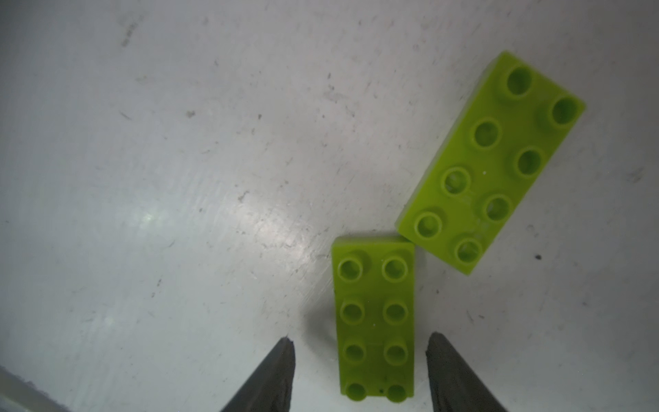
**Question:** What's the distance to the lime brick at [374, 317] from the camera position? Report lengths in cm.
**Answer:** 8.7

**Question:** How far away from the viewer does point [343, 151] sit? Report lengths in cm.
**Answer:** 8.6

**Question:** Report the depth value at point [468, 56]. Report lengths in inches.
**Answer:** 3.1

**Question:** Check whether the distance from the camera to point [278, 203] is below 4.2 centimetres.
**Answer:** no

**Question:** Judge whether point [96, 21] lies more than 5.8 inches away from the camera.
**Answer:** no

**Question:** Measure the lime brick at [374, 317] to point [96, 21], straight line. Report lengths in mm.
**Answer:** 146

